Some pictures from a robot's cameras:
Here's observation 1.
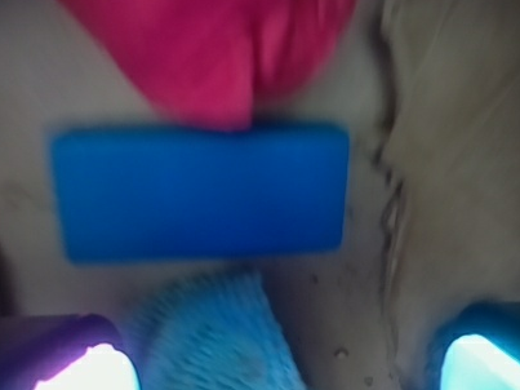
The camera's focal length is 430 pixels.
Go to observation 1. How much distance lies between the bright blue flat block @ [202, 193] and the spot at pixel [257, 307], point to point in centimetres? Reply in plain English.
That's roughly 2.6 cm.
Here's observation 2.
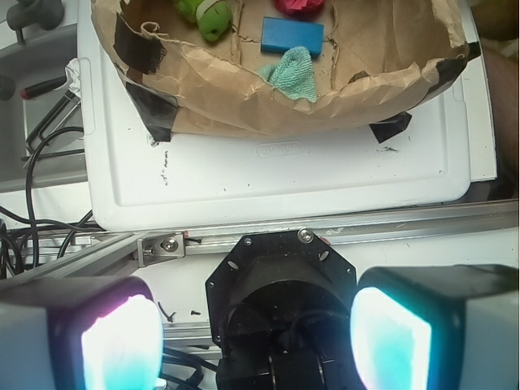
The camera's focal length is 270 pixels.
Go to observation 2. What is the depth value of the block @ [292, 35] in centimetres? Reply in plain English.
About 26.5 cm from the camera.
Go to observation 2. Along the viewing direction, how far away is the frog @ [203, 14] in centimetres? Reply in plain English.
Estimated at 25.0 cm.
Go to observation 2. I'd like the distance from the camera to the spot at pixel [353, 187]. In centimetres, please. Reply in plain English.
It's 28.0 cm away.
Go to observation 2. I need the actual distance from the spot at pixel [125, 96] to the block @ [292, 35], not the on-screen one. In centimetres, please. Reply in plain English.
Approximately 19.4 cm.
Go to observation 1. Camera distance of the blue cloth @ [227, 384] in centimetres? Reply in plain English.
Maybe 9.0 cm.
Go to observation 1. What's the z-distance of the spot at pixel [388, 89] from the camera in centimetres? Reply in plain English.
It's roughly 10.3 cm from the lens.
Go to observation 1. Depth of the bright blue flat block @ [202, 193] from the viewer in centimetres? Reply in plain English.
The depth is 9.1 cm.
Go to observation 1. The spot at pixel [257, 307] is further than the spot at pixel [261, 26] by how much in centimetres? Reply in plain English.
About 2.0 cm.
